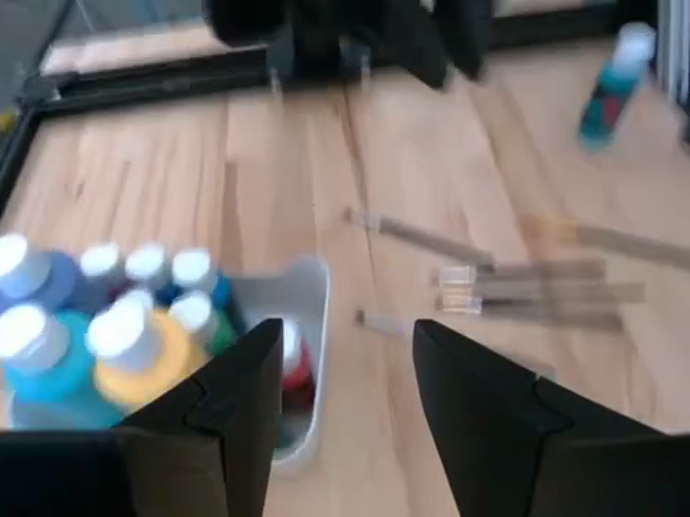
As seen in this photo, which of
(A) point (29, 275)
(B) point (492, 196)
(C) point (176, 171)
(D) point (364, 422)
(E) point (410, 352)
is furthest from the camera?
(C) point (176, 171)

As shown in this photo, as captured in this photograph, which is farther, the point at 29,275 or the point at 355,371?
the point at 355,371

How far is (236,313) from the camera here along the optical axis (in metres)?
0.332

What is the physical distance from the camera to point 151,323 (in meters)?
0.210

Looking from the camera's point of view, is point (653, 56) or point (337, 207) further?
point (653, 56)

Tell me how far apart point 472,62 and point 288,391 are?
0.205 metres

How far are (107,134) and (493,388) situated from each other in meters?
0.590

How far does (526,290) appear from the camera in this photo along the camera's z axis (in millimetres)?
392

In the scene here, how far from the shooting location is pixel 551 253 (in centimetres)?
41.2

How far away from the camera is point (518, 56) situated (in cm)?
57.8

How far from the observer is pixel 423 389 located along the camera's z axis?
100 mm

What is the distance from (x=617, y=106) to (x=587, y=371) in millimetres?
250

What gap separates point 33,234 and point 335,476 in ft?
1.269

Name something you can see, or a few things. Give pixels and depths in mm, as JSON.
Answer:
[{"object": "white bin", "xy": [302, 295], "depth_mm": 358}]

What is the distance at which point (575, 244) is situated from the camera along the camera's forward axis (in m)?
0.416

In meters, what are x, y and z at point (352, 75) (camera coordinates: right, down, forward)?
(0.008, -0.223, 0.569)

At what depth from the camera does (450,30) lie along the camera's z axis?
0.203m

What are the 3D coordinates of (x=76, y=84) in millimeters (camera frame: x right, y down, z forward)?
(-351, -229, 582)
